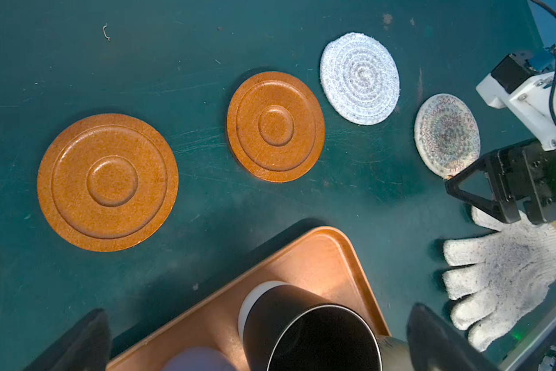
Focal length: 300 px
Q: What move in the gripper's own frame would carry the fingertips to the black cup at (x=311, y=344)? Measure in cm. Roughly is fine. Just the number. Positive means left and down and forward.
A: [-5, +18, +11]
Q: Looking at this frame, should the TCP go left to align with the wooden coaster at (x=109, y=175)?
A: yes
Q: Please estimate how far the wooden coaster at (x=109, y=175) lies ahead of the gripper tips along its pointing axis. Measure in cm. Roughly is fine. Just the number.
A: 16
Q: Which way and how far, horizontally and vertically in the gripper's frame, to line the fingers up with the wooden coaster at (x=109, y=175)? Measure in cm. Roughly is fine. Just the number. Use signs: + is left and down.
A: [+12, +5]
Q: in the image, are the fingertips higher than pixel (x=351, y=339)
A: yes
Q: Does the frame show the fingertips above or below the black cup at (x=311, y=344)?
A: above
